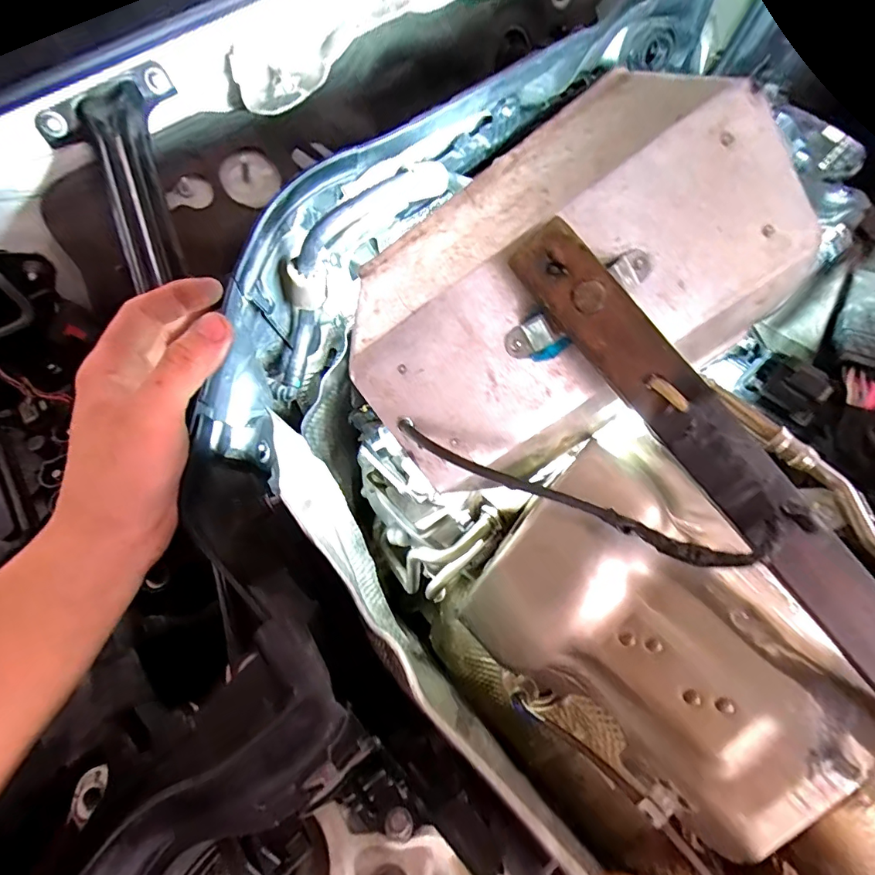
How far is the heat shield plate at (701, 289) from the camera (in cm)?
26.1
